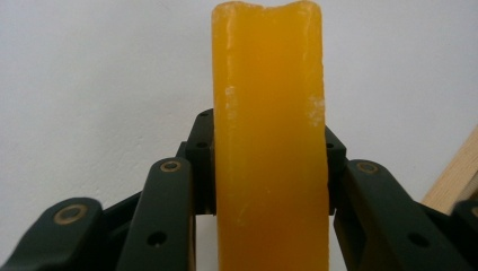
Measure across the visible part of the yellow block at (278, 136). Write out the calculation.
Physical size ≈ 3.3 cm
Edges: (215, 138), (324, 135)
Size in the image = √((324 − 215)² + (138 − 135)²) = 109 px
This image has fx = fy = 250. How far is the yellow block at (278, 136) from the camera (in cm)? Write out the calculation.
Distance from the camera = focal length × physical size ÷ size in the image = 250 × 3.3 ÷ 109 = 7.6 cm
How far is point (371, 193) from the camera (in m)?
0.064
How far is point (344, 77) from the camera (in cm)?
16.7
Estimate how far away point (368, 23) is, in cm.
17.1
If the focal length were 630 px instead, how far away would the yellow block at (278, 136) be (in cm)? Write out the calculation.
Distance from the camera = focal length × physical size ÷ size in the image = 630 × 3.3 ÷ 109 = 19.1 cm
